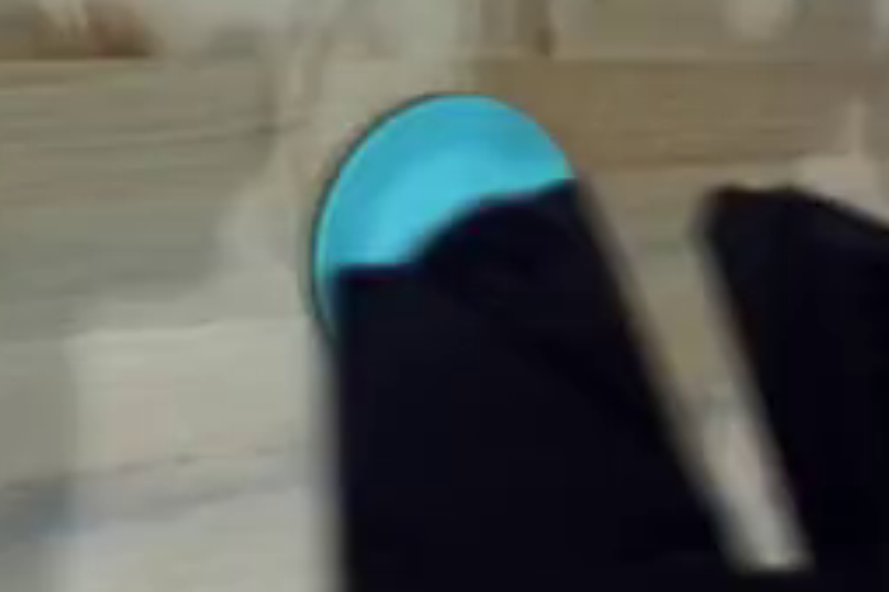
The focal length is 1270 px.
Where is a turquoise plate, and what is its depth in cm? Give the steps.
Position in the image: (421, 180)
Edge pixels: (310, 250), (528, 116)
Size in pixels = √((528 - 310)² + (250 - 116)²) = 256 px
Physical size ≈ 9.9 cm
Distance = focal length · physical size / size in pixels = 1270 · 9.9 / 256 = 49.1 cm
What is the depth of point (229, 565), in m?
0.457
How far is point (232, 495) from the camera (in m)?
0.455
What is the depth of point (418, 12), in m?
0.472
